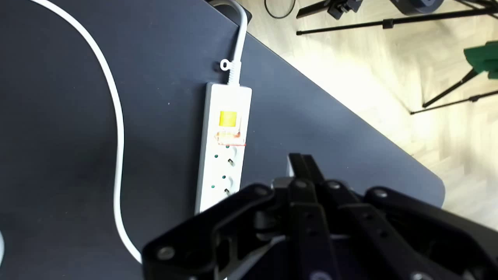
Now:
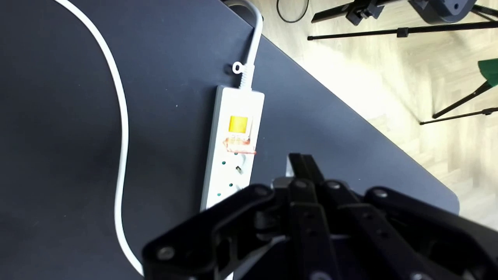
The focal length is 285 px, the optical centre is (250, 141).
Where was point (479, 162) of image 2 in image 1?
[469, 149]
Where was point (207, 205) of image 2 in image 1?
[202, 198]
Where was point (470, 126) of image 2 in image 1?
[459, 114]
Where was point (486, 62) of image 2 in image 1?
[472, 49]
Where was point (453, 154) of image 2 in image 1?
[444, 143]
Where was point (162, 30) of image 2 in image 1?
[151, 32]
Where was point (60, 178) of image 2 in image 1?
[59, 177]
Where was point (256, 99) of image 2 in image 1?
[245, 94]
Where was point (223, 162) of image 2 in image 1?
[215, 156]
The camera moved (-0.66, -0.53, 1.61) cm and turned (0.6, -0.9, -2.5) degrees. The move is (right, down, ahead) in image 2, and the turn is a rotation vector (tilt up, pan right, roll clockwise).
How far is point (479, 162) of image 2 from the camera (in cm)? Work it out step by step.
Same point in image 1: (469, 149)
Lens distortion: small
Corrected for the turn = (469, 149) rotated by (-0.6, 0.9, 2.5) degrees = (476, 162)
Shift in x = 476 − 479 = -3 px, too small to triangulate
Depth ≈ 177.8 cm
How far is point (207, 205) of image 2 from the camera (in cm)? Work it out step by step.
Same point in image 1: (202, 198)
Lens distortion: small
Corrected for the turn = (202, 198) rotated by (-0.6, 0.9, 2.5) degrees = (204, 199)
Shift in y = 199 − 205 = -6 px, too small to triangulate
Depth ≈ 35.6 cm
